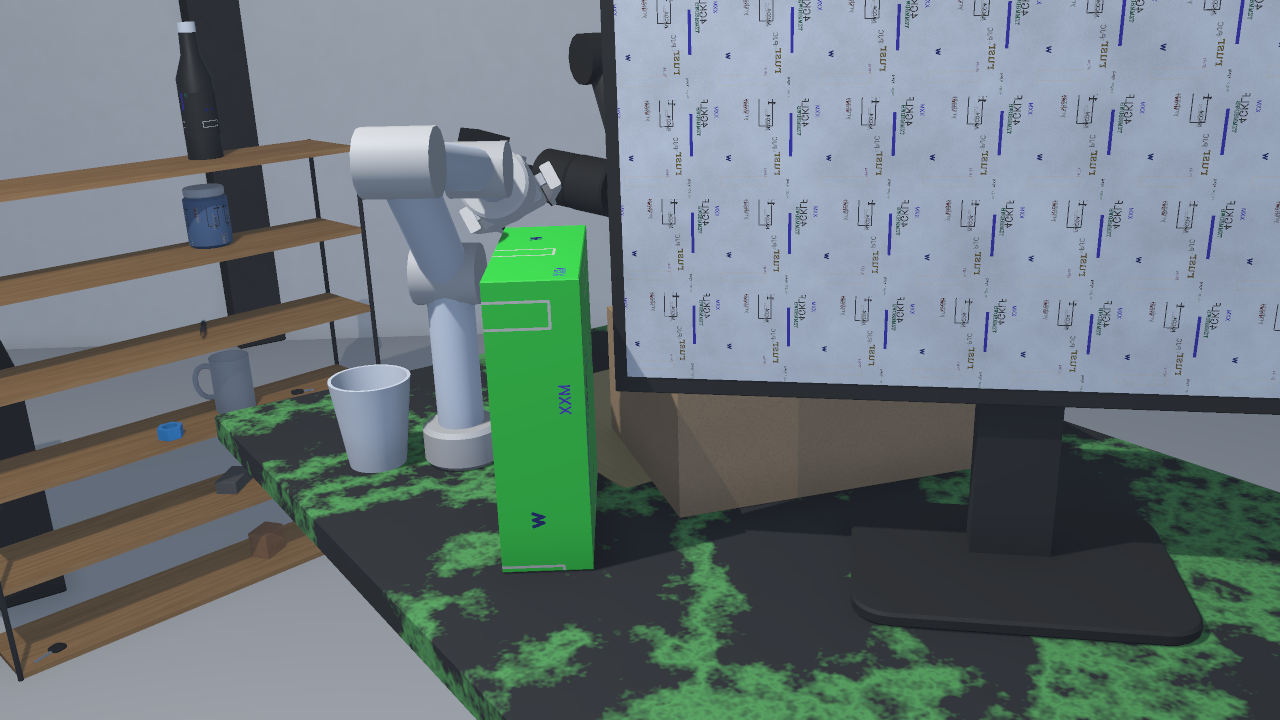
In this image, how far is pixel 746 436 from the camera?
2.879ft

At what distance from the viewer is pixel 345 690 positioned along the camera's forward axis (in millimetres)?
1784

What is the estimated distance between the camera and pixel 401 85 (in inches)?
131.15

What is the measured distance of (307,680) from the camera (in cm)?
181.3

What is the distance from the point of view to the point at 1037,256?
2.336 ft

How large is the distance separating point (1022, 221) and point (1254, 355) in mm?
170

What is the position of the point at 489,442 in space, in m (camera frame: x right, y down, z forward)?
(-0.132, 0.073, 0.984)

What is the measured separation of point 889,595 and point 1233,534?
289mm

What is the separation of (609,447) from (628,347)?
0.829 feet

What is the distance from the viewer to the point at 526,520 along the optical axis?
79.4 cm

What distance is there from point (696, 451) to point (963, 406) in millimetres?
236

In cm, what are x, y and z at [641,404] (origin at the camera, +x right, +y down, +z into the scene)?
(0.1, 3.8, 95.1)

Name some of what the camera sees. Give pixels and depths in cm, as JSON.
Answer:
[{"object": "cup", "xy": [373, 415], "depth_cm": 95.9}, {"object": "box", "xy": [541, 397], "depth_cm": 76.5}]

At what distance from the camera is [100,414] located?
2998 mm

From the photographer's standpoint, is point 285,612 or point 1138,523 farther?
point 285,612

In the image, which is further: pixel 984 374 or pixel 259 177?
pixel 259 177

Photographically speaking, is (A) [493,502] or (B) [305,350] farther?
(B) [305,350]

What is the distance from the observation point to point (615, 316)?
0.78 m
